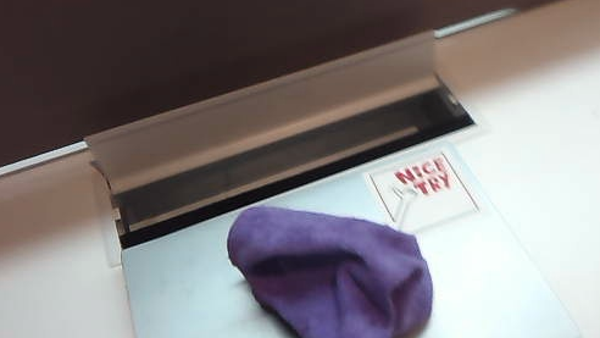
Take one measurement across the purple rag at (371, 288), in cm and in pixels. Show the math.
Physical size ≈ 10.1 cm
Opposite edges: (295, 331), (423, 259)
Size in the image = √((423 − 295)² + (331 − 259)²) = 147 px
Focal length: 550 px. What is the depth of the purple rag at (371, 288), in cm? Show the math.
Distance = focal length × physical size / size in the image = 550 × 10.1 / 147 = 37.8 cm
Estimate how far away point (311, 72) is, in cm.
56.6
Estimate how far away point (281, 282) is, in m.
0.417
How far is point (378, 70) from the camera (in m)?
0.596
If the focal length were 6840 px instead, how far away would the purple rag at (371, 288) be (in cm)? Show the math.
Distance = focal length × physical size / size in the image = 6840 × 10.1 / 147 = 470.0 cm
